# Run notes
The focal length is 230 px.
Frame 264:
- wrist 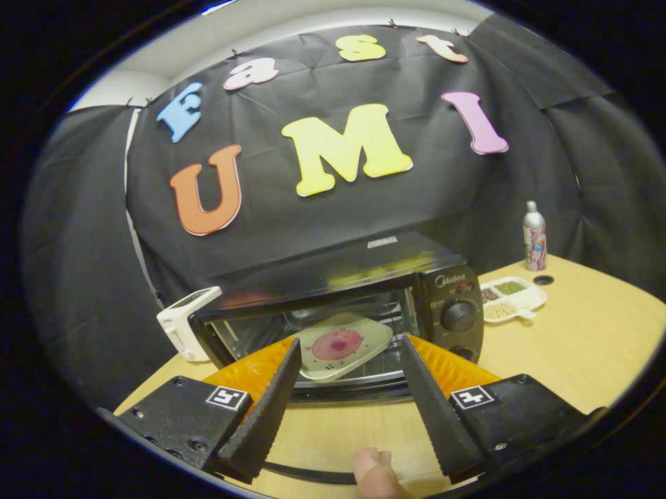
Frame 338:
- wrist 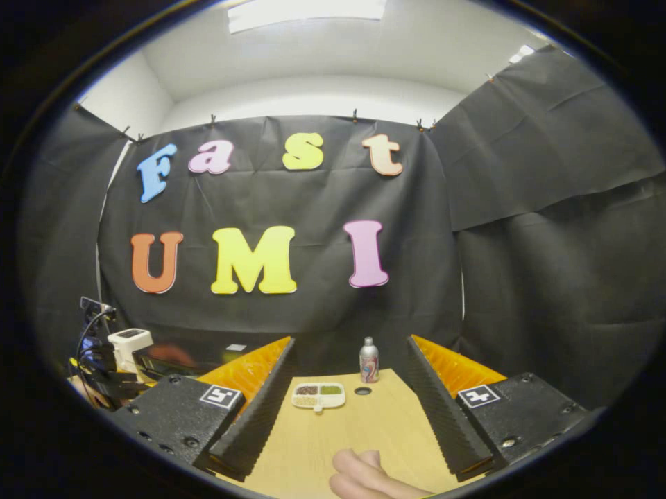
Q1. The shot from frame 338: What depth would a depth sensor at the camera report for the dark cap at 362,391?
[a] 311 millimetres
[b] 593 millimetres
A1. [b]

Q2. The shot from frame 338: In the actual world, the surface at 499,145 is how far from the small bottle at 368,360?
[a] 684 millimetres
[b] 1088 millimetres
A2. [b]

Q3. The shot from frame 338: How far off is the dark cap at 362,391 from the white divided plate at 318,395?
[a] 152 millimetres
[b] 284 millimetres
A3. [a]

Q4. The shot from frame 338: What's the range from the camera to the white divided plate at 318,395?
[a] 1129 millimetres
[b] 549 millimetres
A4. [b]

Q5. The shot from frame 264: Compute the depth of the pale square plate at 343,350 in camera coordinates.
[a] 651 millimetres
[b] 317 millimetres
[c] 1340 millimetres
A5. [b]

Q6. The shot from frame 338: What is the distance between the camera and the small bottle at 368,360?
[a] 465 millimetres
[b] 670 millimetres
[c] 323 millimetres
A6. [b]

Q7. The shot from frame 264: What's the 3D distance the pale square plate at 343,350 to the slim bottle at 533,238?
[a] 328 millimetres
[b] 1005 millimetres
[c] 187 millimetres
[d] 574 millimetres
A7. [d]

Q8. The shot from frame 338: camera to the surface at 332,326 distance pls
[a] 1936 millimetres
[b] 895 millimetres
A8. [b]

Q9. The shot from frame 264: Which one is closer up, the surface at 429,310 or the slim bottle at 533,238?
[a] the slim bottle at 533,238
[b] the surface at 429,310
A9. [b]

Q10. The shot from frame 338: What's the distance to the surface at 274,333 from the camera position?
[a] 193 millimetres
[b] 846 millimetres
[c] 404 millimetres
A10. [b]

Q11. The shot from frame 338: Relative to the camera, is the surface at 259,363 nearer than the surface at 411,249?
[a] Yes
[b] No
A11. [a]

